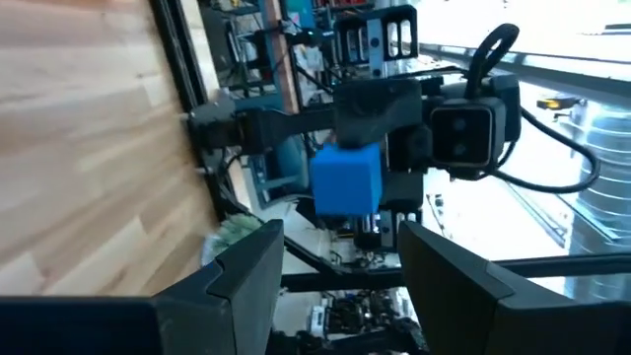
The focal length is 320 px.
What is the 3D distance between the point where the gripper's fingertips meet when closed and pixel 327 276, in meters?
0.62

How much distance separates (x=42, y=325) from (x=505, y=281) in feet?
0.25

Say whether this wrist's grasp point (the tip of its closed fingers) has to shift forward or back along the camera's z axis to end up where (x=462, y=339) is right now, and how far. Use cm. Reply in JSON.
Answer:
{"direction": "back", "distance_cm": 3.9}

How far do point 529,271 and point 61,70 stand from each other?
0.83 metres

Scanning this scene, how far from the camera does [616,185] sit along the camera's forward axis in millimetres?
2230

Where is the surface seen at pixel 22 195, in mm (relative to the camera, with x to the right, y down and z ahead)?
(-277, 14, 296)

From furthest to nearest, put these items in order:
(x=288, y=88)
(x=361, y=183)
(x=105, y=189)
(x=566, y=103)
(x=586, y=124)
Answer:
(x=566, y=103) → (x=586, y=124) → (x=288, y=88) → (x=105, y=189) → (x=361, y=183)

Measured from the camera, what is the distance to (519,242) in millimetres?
3347

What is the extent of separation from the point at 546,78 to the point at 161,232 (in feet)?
8.13

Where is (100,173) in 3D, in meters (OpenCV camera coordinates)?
(-0.265, -0.009, 0.386)

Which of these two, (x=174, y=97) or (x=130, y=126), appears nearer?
(x=130, y=126)

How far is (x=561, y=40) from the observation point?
2465 millimetres

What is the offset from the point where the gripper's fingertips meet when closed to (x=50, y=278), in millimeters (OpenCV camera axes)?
(-275, 78, 204)

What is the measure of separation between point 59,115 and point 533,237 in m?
4.02

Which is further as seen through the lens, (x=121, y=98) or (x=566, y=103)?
(x=566, y=103)

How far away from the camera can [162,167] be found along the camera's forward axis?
19.83 inches

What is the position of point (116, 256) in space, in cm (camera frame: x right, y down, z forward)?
(-25.2, 9.6, 39.8)

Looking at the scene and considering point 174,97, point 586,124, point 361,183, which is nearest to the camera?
point 361,183

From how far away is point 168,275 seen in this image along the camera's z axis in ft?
1.61

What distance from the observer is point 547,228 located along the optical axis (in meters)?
3.33

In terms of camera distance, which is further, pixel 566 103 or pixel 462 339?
pixel 566 103

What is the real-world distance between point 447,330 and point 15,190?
37.8 cm

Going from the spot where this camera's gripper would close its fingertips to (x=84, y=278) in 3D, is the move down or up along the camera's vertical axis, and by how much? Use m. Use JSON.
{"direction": "down", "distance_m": 0.090}

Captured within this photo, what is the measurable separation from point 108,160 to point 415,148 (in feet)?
1.22

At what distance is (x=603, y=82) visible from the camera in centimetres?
174.7

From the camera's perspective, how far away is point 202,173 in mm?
614

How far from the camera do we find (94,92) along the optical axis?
1.280 feet
